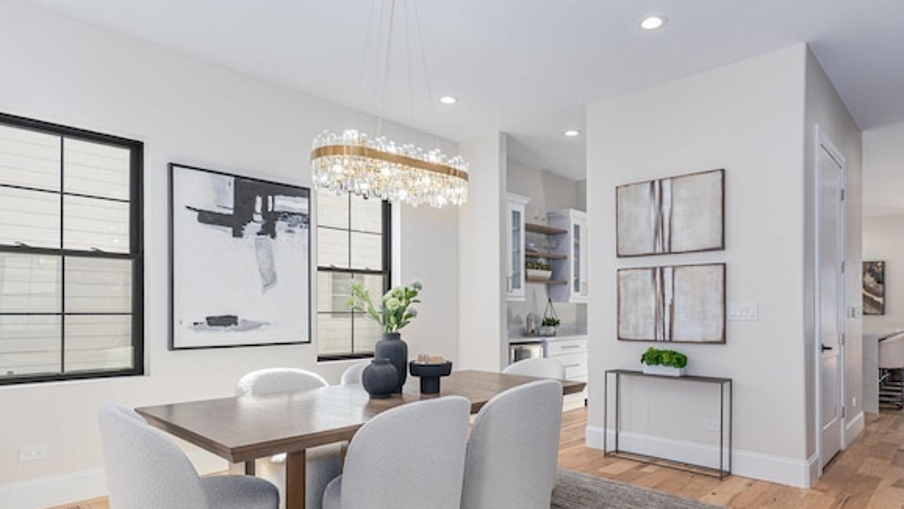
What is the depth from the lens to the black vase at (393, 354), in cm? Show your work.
Edge pixels: (397, 332), (397, 392)
Actual size across the view ~ 29.4 cm
Apparent size = 392 - 332 = 60 px
Focal length ~ 570 px
Depth = focal length * actual size / apparent size = 570 * 29.4 / 60 = 279.3 cm
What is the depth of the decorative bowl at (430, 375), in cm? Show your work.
Edge pixels: (409, 372), (451, 372)
Actual size across the view ~ 20.8 cm
Apparent size = 451 - 409 = 42 px
Depth = focal length * actual size / apparent size = 570 * 20.8 / 42 = 282.3 cm
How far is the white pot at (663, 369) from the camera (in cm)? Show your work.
Edge pixels: (641, 368), (685, 371)
Actual size across the view ~ 31.2 cm
Apparent size = sqrt((685 - 641)**2 + (371 - 368)**2) = 44 px
Depth = focal length * actual size / apparent size = 570 * 31.2 / 44 = 404.2 cm
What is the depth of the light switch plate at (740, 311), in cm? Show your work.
Edge pixels: (726, 311), (758, 311)
Actual size across the view ~ 21.3 cm
Apparent size = 758 - 726 = 32 px
Depth = focal length * actual size / apparent size = 570 * 21.3 / 32 = 379.4 cm
